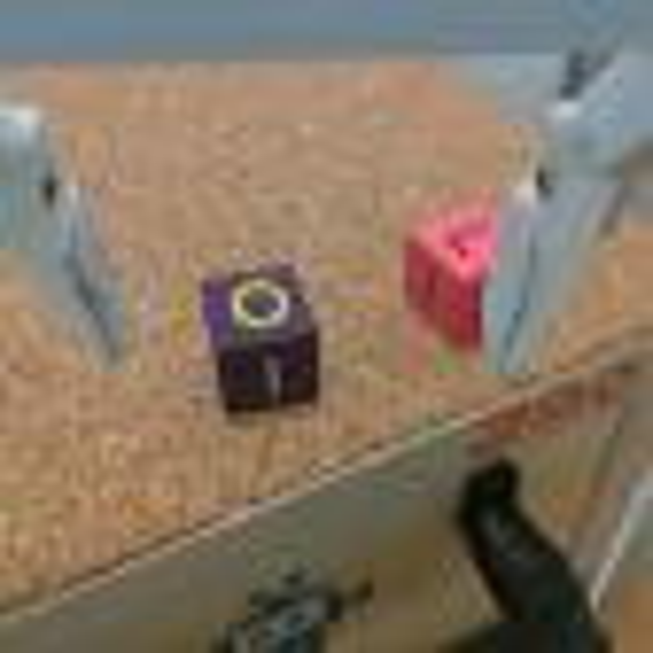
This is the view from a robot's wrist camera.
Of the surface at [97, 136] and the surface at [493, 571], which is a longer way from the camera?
the surface at [97, 136]
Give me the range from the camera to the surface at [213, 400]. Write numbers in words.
thirty centimetres
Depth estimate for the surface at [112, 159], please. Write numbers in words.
forty centimetres
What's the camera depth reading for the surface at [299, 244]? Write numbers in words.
thirty-six centimetres
